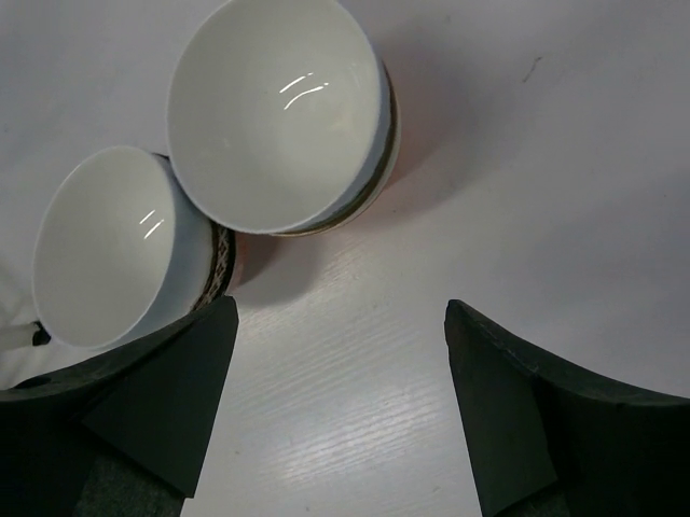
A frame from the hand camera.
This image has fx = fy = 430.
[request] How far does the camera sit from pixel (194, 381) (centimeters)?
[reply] I'd estimate 11.2 centimeters.
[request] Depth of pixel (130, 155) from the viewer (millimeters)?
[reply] Around 236 millimeters.
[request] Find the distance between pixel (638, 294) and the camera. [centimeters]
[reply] Estimated at 24.6 centimeters.
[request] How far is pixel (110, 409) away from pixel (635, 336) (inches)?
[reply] About 10.7 inches, straight-line.
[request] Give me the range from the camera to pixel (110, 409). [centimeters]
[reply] Somewhere near 7.5 centimeters.
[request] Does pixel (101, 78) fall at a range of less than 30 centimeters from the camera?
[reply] no
